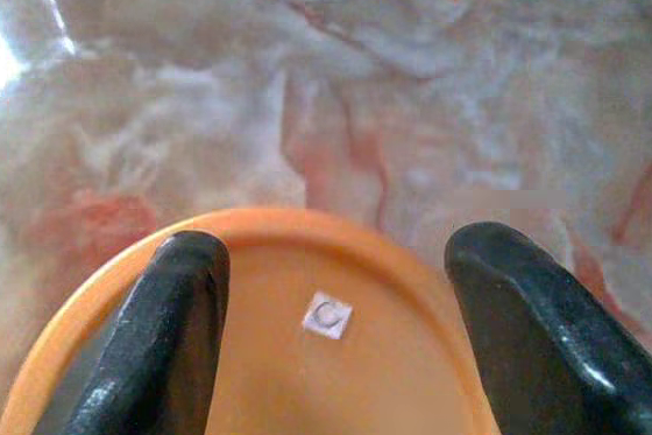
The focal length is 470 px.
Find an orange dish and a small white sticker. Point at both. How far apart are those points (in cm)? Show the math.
Orange dish: at (340, 402), depth ≈ 13.1 cm
Small white sticker: at (328, 315), depth ≈ 13.9 cm
Difference in the image plane ≈ 2.3 cm
Depth difference = 13.9 − 13.1 = 0.8 cm
Total distance = √(difference in the image plane² + depth difference²) = √(2.3² + 0.8²) = 2.4 cm
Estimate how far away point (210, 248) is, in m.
0.093
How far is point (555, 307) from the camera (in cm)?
6.7
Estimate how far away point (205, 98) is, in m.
0.231
